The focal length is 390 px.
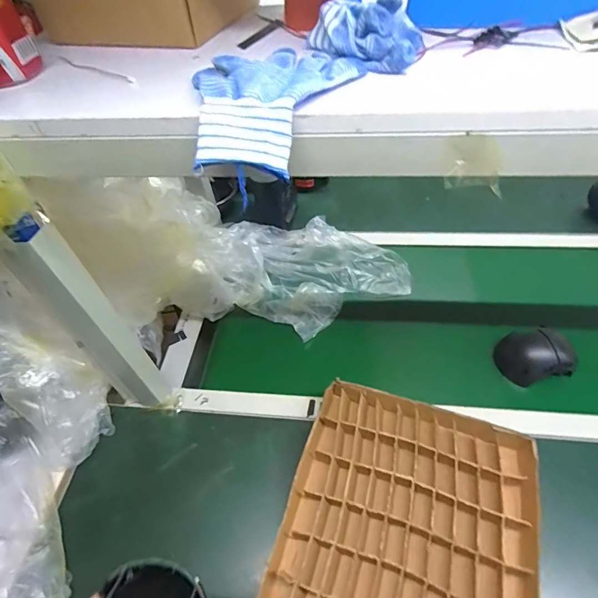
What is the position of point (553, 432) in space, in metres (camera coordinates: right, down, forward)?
(0.409, 0.216, 0.626)

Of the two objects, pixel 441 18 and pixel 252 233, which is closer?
pixel 441 18

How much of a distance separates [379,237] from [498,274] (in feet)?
0.95

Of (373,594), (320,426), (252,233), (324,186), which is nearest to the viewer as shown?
(373,594)

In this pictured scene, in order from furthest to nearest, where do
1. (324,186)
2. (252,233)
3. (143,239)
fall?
1. (324,186)
2. (252,233)
3. (143,239)

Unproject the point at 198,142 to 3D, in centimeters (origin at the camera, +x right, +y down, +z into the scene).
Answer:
(-8.0, -12.5, 31.0)

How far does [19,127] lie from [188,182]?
463mm

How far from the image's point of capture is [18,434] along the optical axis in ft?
2.03

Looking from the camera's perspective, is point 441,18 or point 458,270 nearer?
point 441,18

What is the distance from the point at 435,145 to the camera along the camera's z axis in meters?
0.31

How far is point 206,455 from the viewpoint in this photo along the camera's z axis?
2.126 feet

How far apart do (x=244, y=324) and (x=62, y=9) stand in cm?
58.0

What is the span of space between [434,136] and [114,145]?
27.5 cm

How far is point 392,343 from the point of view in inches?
32.25

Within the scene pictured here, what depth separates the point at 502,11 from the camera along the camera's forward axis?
45.0 cm

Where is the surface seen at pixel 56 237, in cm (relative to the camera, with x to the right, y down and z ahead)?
(-29.2, -7.4, 46.8)

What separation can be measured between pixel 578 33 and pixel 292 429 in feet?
2.01

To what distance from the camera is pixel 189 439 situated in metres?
0.67

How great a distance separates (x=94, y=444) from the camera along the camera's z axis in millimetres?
655

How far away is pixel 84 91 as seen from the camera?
0.41 metres

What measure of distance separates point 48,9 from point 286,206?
0.56 m

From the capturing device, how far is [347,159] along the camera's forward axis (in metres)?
0.33

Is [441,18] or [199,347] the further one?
[199,347]
